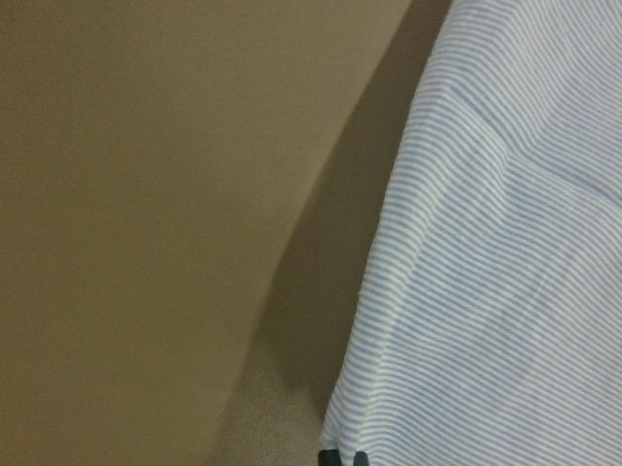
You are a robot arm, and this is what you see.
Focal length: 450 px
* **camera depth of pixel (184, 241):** 16 cm
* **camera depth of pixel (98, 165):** 15 cm
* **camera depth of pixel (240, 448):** 17 cm
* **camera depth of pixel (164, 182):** 16 cm
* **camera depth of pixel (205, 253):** 16 cm
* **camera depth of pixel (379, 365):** 16 cm
